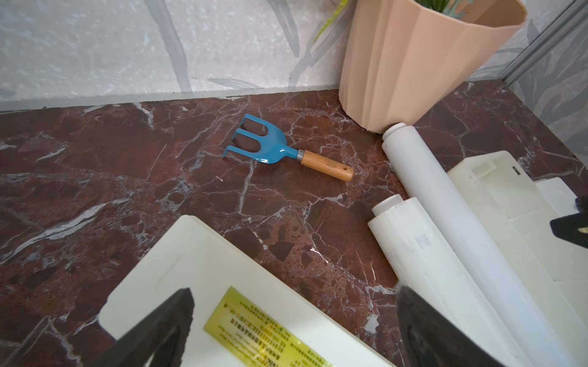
I'm aiming for the blue hand fork near (x=270, y=146): left or right from here?
left

I'm aiming for the flower pot near (x=413, y=63): left or right from here?
right

I'm aiming for the closed dispenser near (x=197, y=270): left or right from here?
left

Robot self-check: advance 40 cm in gripper direction; still short of the flower pot near (x=413, y=63)? Reply YES or NO.
NO

In the wrist camera, up or down from the end effector centerline, how far is the flower pot near (x=413, y=63)? Answer in cm.
up 9.6

How much farther forward along the gripper's axis is the closed dispenser near (x=197, y=270) than the fingertips? Answer in cm. Leave out the unit.
5.0

Along the approach vector, what's the offset from the TCP to the blue hand fork near (x=270, y=146)? Answer in cm. Leave out the unit.
23.4

